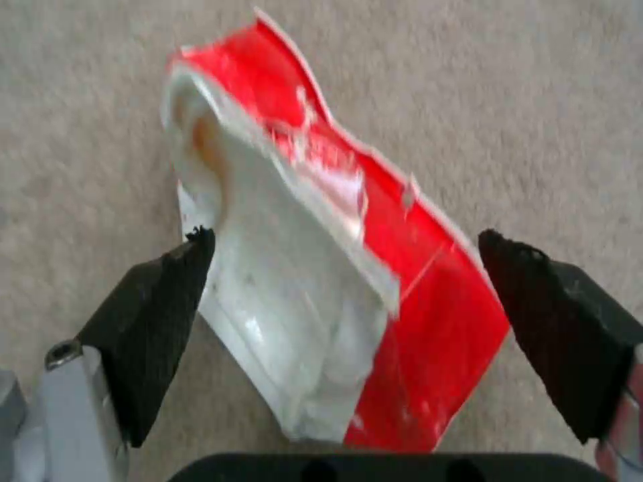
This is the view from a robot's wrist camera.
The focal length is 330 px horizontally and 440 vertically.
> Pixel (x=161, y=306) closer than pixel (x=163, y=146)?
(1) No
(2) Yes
2
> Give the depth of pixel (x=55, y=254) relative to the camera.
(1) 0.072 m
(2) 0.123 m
2
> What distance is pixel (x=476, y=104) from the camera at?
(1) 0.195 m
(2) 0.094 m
1
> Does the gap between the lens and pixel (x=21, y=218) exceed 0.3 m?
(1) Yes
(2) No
2
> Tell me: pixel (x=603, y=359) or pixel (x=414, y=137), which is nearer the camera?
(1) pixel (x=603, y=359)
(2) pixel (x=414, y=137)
1
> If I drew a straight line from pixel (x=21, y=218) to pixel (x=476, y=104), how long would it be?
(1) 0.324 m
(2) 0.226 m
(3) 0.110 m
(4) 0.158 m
2
